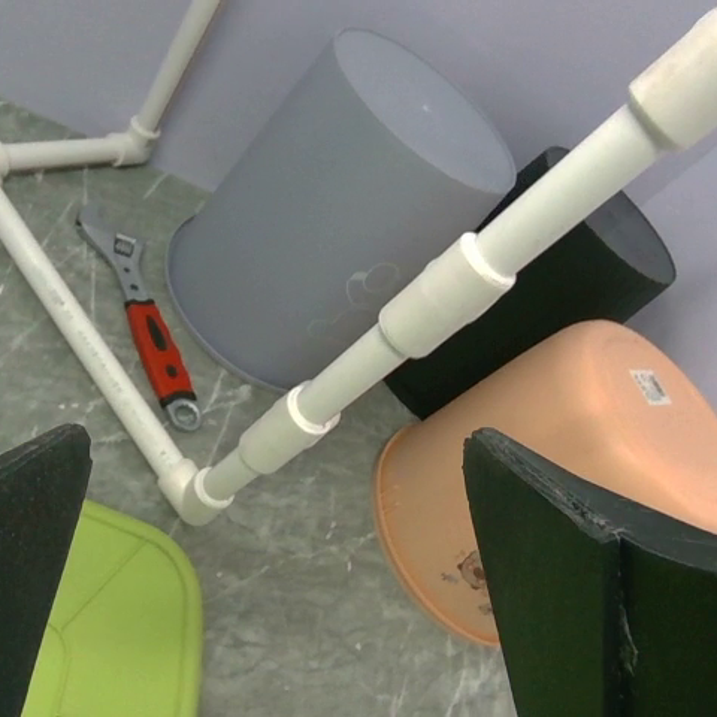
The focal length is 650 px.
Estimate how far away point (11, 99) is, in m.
0.671
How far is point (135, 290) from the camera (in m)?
0.603
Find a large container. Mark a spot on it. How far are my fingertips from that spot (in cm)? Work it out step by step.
Where the fingertips would meet: at (276, 437), depth ≈ 14.9 cm
Large container: at (371, 172), depth ≈ 48.4 cm
Forward = object depth - fingertip depth = 48.4 - 14.9 = 33.5 cm
Right of the fingertips ≈ 5.8 cm
Down from the fingertips ≈ -15.5 cm
Total distance = √(forward² + right² + down²) = √(33.5² + 5.8² + (-15.5)²) = 37.4 cm
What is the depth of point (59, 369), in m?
0.524
